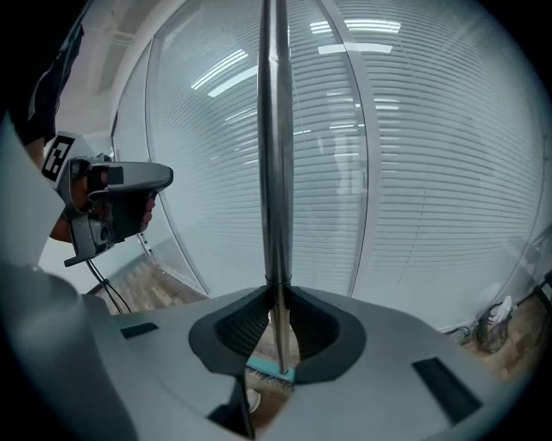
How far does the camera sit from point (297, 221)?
15.18 inches

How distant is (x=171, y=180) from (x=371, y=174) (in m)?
0.39

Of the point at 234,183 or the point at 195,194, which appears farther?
the point at 195,194

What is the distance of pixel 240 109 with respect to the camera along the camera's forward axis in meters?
0.31

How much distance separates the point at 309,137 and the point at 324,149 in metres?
0.05

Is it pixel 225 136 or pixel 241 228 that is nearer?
pixel 225 136

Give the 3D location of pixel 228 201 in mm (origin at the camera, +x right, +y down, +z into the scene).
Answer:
(-177, -77, 451)

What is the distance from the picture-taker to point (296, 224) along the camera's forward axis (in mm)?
390

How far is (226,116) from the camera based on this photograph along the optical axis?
331mm

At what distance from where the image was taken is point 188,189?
0.51 metres

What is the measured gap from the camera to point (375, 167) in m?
0.25

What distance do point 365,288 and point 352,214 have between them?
280mm

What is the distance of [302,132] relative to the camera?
0.28 metres

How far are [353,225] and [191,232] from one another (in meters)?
0.74

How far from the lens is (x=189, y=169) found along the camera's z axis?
1.531 feet

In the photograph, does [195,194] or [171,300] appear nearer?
[195,194]

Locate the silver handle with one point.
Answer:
(276, 156)

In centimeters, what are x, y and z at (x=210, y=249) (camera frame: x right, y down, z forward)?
(-34.0, 13.2, 61.3)
